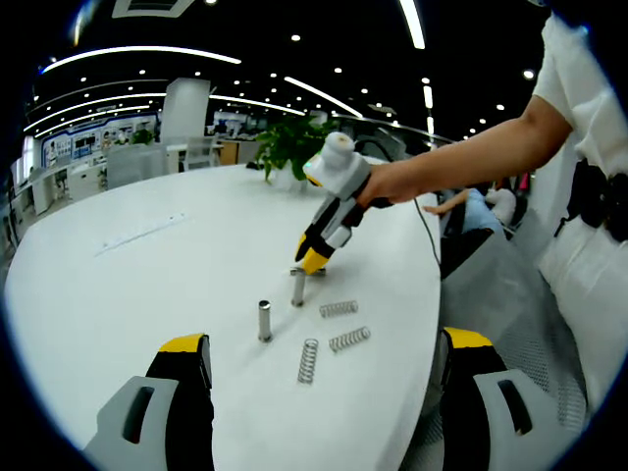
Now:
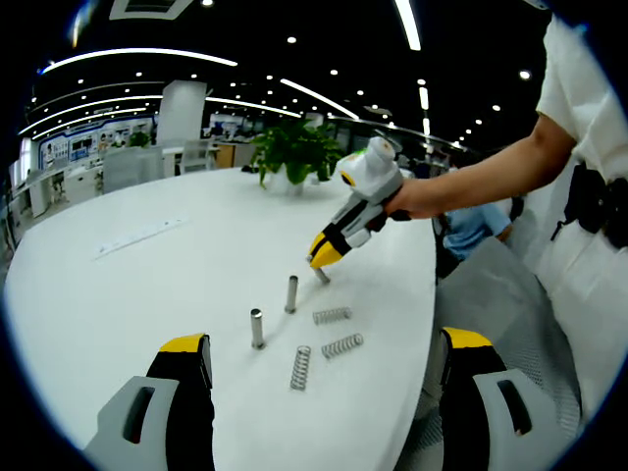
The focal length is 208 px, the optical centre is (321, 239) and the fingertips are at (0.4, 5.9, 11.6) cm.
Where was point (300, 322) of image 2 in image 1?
[307, 315]
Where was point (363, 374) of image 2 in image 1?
[370, 367]
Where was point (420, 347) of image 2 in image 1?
[426, 342]
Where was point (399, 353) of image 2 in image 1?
[405, 348]
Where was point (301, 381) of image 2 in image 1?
[309, 374]
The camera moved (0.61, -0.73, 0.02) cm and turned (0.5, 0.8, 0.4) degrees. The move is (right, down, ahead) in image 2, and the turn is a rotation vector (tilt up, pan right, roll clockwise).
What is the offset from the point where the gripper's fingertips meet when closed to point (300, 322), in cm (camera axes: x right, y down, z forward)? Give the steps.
Match in image 1: (307, 315)
Lens distortion: small
With the camera's turn undone = (307, 315) rotated by (-0.5, -0.8, -0.4) degrees = (305, 317)
Disparity in x = 305 - 300 = 5 px, too small to triangulate
Depth ~ 26.6 cm
Right of the camera ~ -2.8 cm
Down from the camera ~ 11.3 cm
Offset = (right, down, depth) - fingertips = (-2.8, 11.3, 26.6) - (0.4, 5.9, 11.6) = (-3.2, 5.4, 15.0) cm
Would closing now pinch that exact spot? no
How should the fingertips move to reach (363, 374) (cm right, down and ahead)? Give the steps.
Match in image 1: (370, 367)
Lens distortion: too large to triangulate
Depth ~ 20.4 cm
Right of the camera ~ 4.9 cm
Down from the camera ~ 15.9 cm
Offset = (right, down, depth) - fingertips = (4.9, 15.9, 20.4) - (0.4, 5.9, 11.6) = (4.5, 10.0, 8.8) cm
Would closing now pinch that exact spot? no
